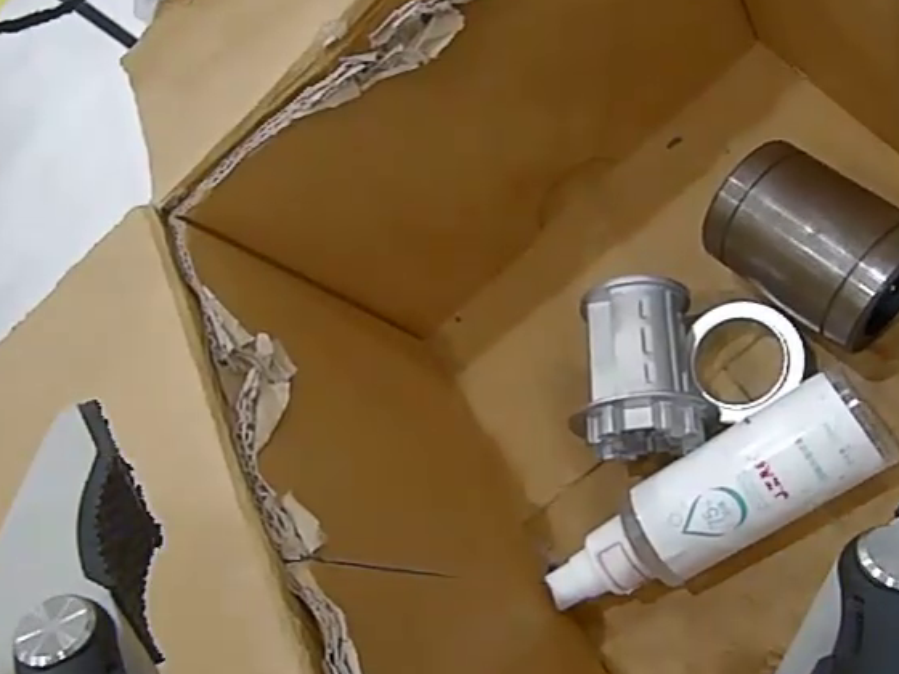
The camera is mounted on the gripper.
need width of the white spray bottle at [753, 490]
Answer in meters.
0.039 meters.
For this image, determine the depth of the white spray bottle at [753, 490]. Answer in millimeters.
270 millimeters.
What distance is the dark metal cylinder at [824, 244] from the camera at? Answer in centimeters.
27.0 centimeters.
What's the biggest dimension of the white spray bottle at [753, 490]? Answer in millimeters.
139 millimeters.
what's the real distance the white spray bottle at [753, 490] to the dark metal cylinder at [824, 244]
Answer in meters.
0.090 meters.
